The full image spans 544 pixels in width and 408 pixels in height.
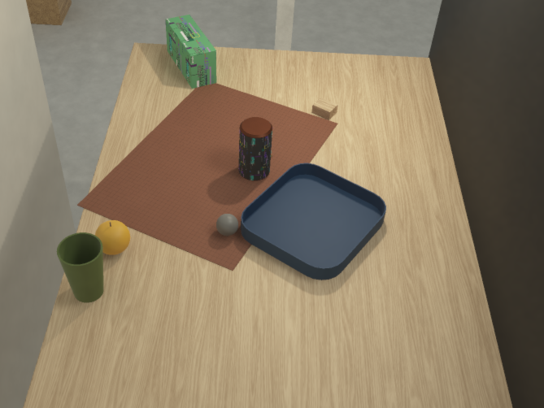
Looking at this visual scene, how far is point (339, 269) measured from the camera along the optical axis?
1.290 m

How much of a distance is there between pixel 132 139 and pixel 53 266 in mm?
746

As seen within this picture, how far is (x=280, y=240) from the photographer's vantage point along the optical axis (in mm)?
1350

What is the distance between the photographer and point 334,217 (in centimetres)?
140.4

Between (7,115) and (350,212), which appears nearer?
(350,212)

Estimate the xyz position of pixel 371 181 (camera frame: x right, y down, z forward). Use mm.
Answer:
(209, -47, 1492)

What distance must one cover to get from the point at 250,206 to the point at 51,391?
507 mm

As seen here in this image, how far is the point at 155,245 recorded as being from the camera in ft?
4.368

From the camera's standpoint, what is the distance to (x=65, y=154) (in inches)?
111.62

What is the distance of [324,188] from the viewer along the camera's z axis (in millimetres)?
1462

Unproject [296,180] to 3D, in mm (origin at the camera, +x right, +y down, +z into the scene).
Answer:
(51, -48, 1475)

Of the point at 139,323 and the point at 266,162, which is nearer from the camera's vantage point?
the point at 139,323

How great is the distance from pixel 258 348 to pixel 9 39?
1.003 m

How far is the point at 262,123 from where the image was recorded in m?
1.416

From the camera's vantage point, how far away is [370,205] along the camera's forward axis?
4.704 ft

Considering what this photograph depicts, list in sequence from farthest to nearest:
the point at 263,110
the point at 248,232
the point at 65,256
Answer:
the point at 263,110
the point at 248,232
the point at 65,256

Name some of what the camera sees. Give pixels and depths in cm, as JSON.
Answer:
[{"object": "box", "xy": [191, 51], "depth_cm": 164.5}, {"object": "block", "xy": [324, 108], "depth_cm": 162.9}, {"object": "can", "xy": [254, 148], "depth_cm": 140.7}, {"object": "tray", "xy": [313, 220], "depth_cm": 139.4}]
